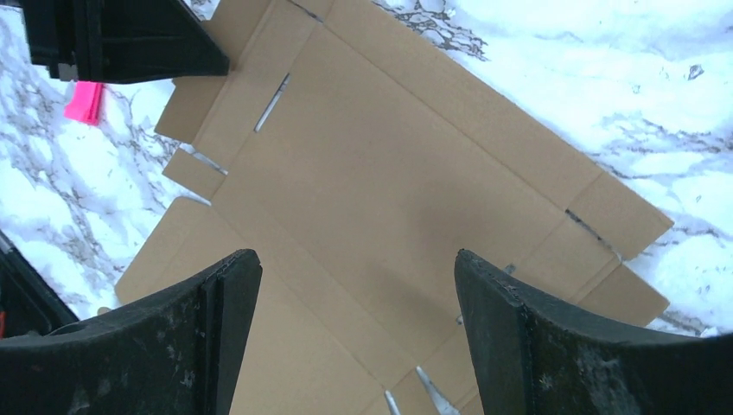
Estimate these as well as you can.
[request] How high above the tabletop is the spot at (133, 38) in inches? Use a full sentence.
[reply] Relative to the tabletop, the height of the spot at (133, 38) is 3.5 in.
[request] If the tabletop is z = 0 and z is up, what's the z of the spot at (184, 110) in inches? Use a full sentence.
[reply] Measured up from the tabletop, the spot at (184, 110) is at 1.0 in.
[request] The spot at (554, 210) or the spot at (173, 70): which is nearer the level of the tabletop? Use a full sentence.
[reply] The one that's lower is the spot at (554, 210).
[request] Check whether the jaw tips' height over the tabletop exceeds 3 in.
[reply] Yes.
